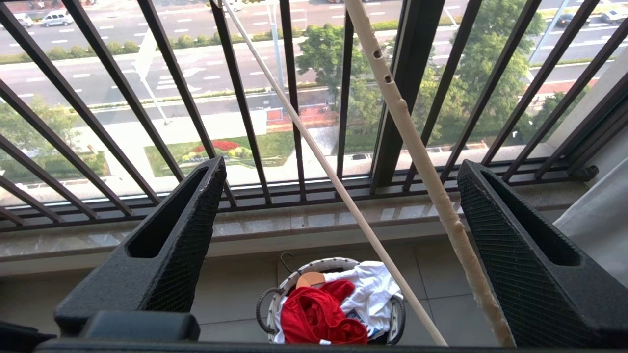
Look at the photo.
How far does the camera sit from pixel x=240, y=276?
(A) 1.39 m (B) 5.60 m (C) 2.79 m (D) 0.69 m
A
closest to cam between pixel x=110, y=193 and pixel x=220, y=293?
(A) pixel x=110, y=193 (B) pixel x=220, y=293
A
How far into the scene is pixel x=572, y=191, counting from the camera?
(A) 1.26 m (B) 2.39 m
A
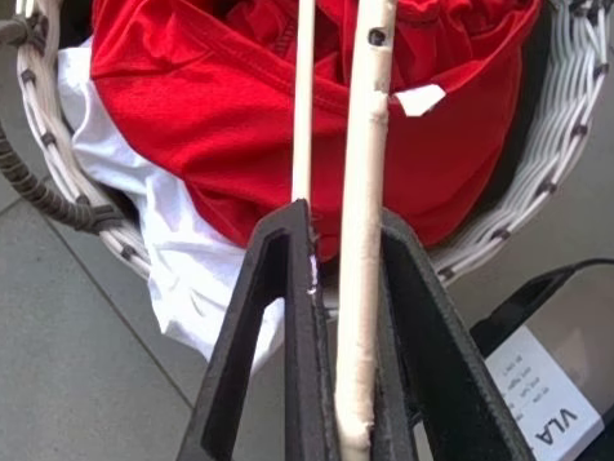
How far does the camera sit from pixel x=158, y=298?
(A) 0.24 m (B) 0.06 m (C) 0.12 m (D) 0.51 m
D
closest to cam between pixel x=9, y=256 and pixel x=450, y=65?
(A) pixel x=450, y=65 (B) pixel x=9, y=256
A
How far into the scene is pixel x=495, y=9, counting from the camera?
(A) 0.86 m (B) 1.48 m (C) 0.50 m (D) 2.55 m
C
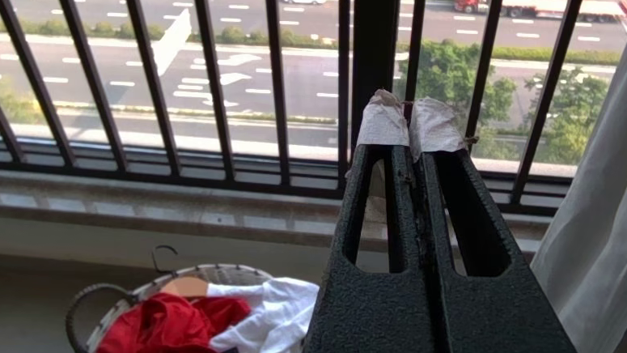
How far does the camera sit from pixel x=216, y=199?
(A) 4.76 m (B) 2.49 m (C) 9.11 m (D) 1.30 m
D
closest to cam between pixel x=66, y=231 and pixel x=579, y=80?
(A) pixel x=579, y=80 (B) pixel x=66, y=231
A
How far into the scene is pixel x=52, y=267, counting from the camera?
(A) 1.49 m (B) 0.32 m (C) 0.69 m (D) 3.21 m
A
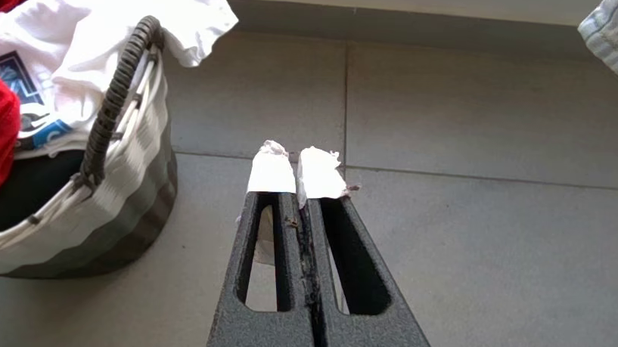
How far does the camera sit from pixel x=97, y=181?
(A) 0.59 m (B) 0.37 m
B
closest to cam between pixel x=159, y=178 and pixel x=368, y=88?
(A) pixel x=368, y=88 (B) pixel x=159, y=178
B
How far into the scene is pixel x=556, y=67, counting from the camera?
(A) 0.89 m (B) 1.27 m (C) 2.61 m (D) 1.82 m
A
